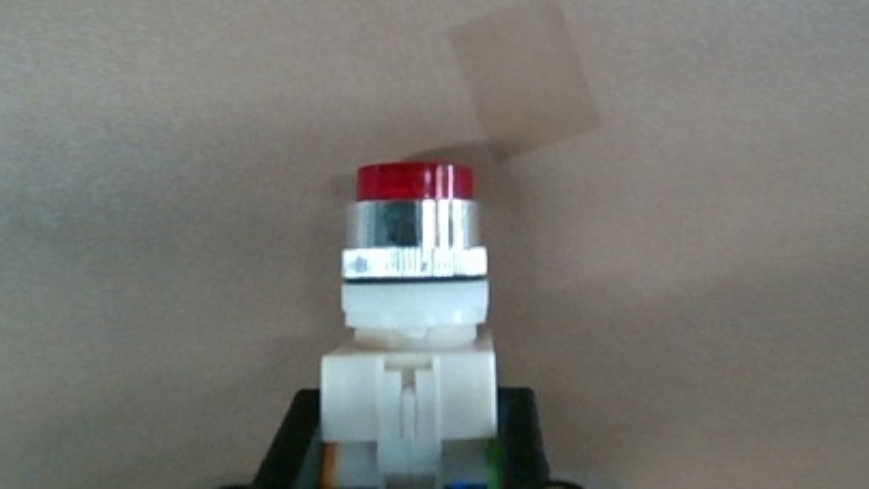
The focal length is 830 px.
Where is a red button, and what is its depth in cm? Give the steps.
Position in the image: (415, 179)
Endpoints: (356, 182), (470, 179)
Apparent span = √((470 - 356)² + (182 - 179)²) = 114 px
Physical span ≈ 2.1 cm
Distance from the camera = focal length × physical span / apparent span = 830 × 2.1 / 114 = 15.3 cm
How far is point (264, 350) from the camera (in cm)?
17.8
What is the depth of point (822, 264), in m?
0.173
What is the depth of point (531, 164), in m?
0.173
